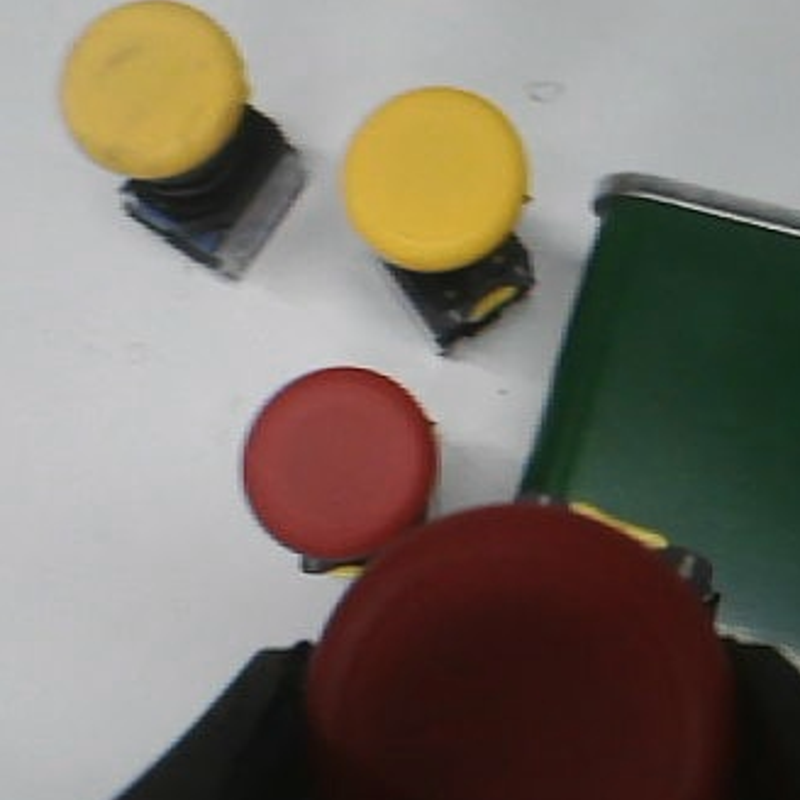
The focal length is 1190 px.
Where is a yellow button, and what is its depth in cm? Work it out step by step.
Location: (152, 91)
Opposite edges: (88, 154), (217, 24)
Size in the image = sqrt((217 - 88)**2 + (154 - 24)**2) = 183 px
True size ~ 3.7 cm
Distance from the camera = focal length * true size / size in the image = 1190 * 3.7 / 183 = 24.1 cm
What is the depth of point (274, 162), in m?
0.29
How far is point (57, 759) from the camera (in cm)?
29.5
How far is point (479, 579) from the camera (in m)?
0.11
